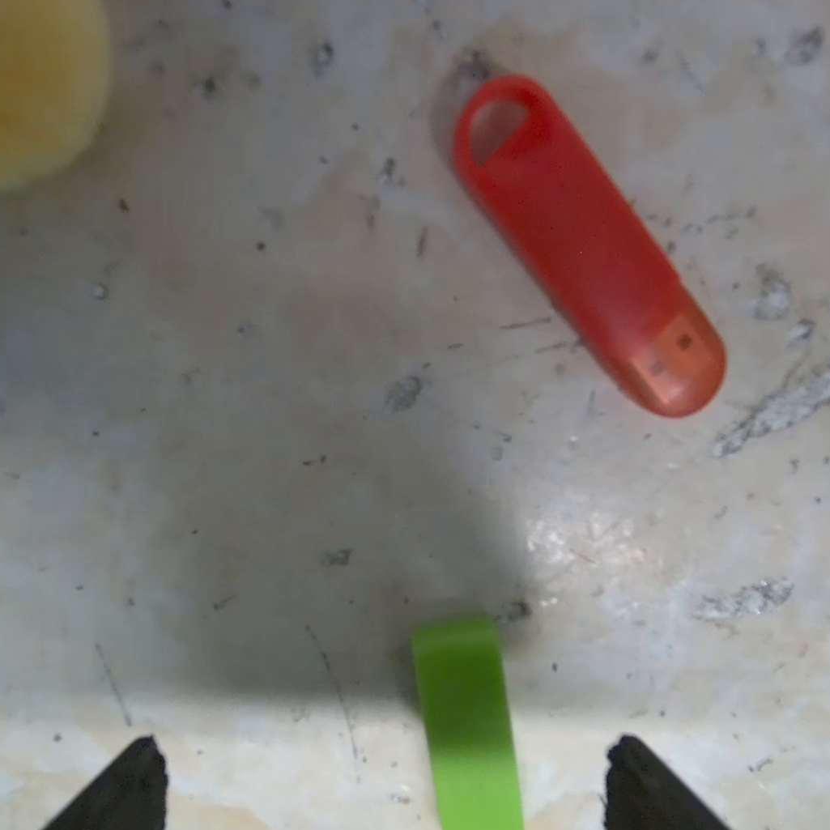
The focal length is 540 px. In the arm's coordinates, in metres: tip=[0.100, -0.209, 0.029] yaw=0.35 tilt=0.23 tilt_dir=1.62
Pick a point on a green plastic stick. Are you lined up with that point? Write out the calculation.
Green plastic stick: pixel (456, 649)
Going straight down, the gripper lands at: (399, 671)
Offset right in the image ≈ 0.011 m
Offset up in the image ≈ 0.008 m
Image right, in the arm's axes = (cos(yaw), sin(yaw)) = (cos(0.35), sin(0.35)) = (0.939, 0.343)
Image up, in the arm's axes = (-sin(yaw), cos(yaw)) = (-0.343, 0.939)
Move = offset right · image right + offset up · image up = 0.011 · (0.939, 0.343) + 0.008 · (-0.343, 0.939) = (0.008, 0.011) m
Target = tip + move = (0.100, -0.209) + (0.008, 0.011) = (0.108, -0.198) m
Distance to move = √(0.008² + 0.011²) = 0.014 m
Lined up (within 0.02 m)? 0.014 < 0.02, so yes
